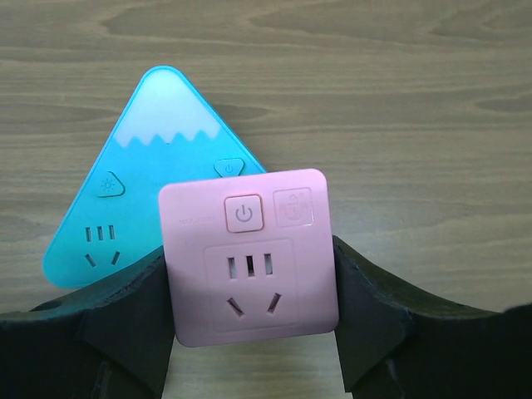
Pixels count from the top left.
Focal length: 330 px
Q: Sweeping upward from the bottom border of the picture, would the pink cube socket be reached after the teal triangular power strip?
A: No.
Q: Which of the pink cube socket or the teal triangular power strip sits with a smaller gap to the image's lower border?
A: The pink cube socket.
Q: In a per-half count of items, which half's total, right or left, does the teal triangular power strip add to?
A: Left.
